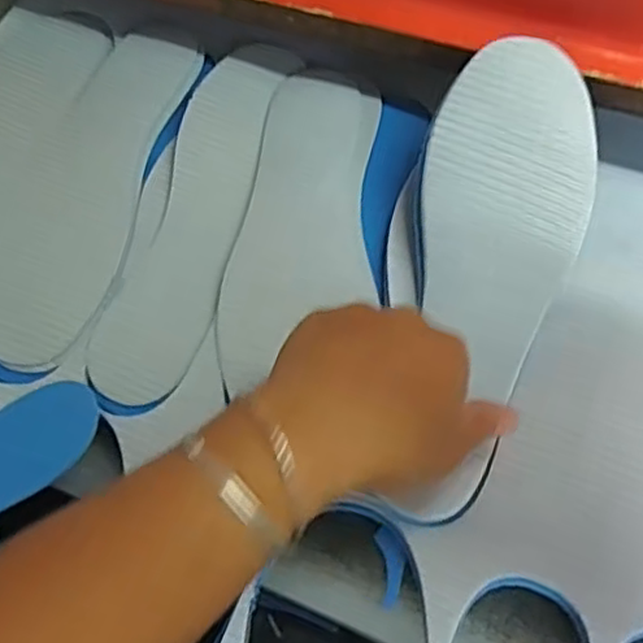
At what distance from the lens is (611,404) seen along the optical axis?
1.359ft

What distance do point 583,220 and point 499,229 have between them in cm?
4.6

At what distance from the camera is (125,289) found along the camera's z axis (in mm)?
456

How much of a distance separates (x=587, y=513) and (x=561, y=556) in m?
0.028

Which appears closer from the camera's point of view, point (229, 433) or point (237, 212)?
point (229, 433)

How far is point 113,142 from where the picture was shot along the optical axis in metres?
0.501

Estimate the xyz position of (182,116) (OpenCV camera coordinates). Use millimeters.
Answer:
(-97, -143, 504)

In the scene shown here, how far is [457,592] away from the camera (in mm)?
371

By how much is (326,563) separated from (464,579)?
0.073 m

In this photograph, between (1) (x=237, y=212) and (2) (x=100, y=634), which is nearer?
(2) (x=100, y=634)

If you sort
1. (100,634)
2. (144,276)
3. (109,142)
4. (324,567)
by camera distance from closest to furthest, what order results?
(100,634) < (324,567) < (144,276) < (109,142)

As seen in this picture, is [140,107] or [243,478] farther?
[140,107]

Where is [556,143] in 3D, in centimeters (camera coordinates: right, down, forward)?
(13.3, -10.1, 41.7)

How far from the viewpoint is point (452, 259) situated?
430 mm

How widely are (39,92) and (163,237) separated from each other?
0.160 m

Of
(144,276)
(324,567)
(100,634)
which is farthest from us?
(144,276)

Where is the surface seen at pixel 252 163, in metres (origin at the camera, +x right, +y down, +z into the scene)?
(-0.046, -0.106, 0.483)

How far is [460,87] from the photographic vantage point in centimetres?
42.4

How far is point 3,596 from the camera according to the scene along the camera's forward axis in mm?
271

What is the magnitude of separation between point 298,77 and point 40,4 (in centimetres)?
21.8

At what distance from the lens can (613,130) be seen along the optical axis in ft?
1.652

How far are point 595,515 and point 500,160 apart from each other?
0.201 metres

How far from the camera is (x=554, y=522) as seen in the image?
39.8cm
